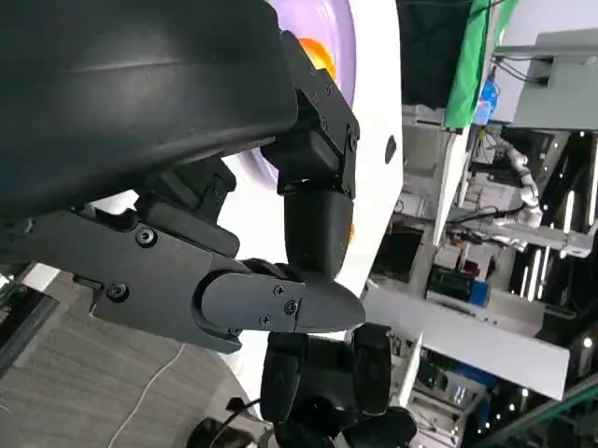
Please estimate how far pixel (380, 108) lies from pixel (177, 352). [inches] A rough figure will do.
The distance is about 51 inches.

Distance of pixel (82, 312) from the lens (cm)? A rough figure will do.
Roughly 105 centimetres from the viewpoint.

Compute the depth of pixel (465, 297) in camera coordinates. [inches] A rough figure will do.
Depth: 196 inches.

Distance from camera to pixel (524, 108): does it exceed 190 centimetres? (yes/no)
no

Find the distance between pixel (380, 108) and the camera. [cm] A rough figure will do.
Somewhere near 62 centimetres.

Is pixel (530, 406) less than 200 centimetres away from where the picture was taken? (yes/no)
no

